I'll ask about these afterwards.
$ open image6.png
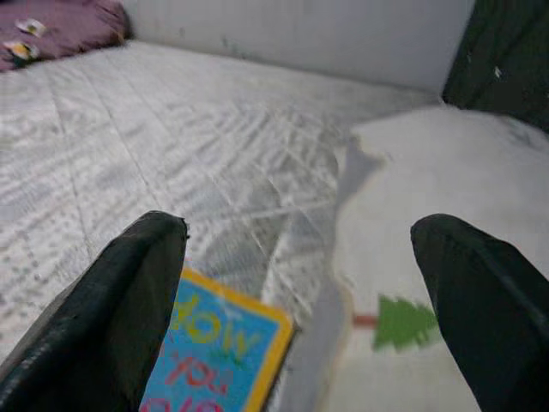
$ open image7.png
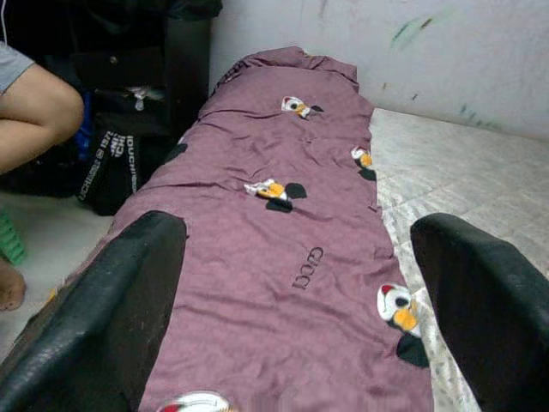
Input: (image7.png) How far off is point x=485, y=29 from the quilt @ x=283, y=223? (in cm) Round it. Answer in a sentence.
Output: The distance is about 106 centimetres.
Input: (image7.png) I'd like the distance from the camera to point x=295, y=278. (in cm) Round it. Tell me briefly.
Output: 55 centimetres, roughly.
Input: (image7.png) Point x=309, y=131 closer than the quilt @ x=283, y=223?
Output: No
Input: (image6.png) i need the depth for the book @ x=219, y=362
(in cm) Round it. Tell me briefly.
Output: Maybe 31 centimetres.
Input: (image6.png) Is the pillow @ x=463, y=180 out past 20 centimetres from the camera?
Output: Yes
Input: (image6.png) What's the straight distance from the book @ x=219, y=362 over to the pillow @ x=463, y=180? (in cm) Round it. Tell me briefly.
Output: Roughly 27 centimetres in a straight line.
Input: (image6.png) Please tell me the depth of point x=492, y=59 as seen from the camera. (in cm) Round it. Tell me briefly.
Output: Estimated at 86 centimetres.
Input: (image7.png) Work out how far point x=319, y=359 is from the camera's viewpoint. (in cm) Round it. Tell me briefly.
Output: Around 44 centimetres.
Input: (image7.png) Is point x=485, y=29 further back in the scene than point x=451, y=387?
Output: Yes
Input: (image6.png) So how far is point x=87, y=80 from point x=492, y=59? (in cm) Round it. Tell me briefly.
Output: Somewhere around 105 centimetres.
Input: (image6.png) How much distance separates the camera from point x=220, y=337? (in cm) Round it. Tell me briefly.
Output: Roughly 33 centimetres from the viewpoint.
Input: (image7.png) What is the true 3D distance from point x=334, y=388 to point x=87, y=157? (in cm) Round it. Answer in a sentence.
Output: My estimate is 108 centimetres.
